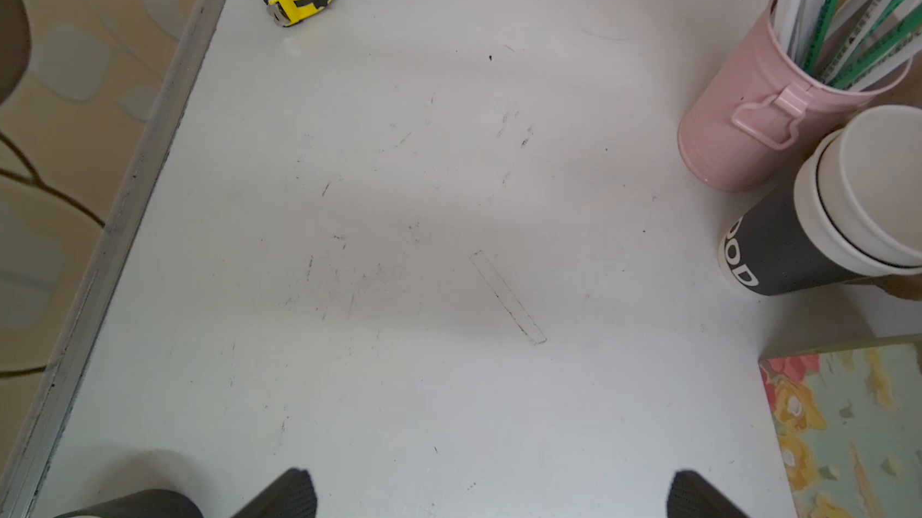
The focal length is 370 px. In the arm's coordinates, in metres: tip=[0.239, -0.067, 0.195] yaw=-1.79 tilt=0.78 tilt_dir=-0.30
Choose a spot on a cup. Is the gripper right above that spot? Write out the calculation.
Cup: pixel (907, 181)
Spot straight below the gripper: (473, 436)
Gap right in the picture ≈ 0.242 m
Gap up in the picture ≈ 0.134 m
Picture right, in the arm's axes = (cos(yaw), sin(yaw)) = (cos(-1.79), sin(-1.79)) = (-0.217, -0.976)
Picture up, in the arm's axes = (-sin(yaw), cos(yaw)) = (0.976, -0.217)
Move = gap right × picture right + gap up × picture up = 0.242 × (-0.217, -0.976) + 0.134 × (0.976, -0.217) = (0.078, -0.265) m
New position = tip + move = (0.239, -0.067) + (0.078, -0.265) = (0.317, -0.332) m
Distance to move = √(0.078² + (-0.265)²) = 0.276 m
Lined up (within 0.02 m)? 0.276 ≥ 0.02, so no
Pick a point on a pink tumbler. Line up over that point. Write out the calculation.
Pink tumbler: pixel (762, 115)
Spot straight below the gripper: (473, 436)
Gap right in the picture ≈ 0.198 m
Gap up in the picture ≈ 0.204 m
Picture right, in the arm's axes = (cos(yaw), sin(yaw)) = (cos(-1.79), sin(-1.79)) = (-0.217, -0.976)
Picture up, in the arm's axes = (-sin(yaw), cos(yaw)) = (0.976, -0.217)
Move = gap right × picture right + gap up × picture up = 0.198 × (-0.217, -0.976) + 0.204 × (0.976, -0.217) = (0.156, -0.238) m
New position = tip + move = (0.239, -0.067) + (0.156, -0.238) = (0.395, -0.305) m
Distance to move = √(0.156² + (-0.238)²) = 0.285 m
Lined up already (within 0.02 m)? 0.285 ≥ 0.02, so no
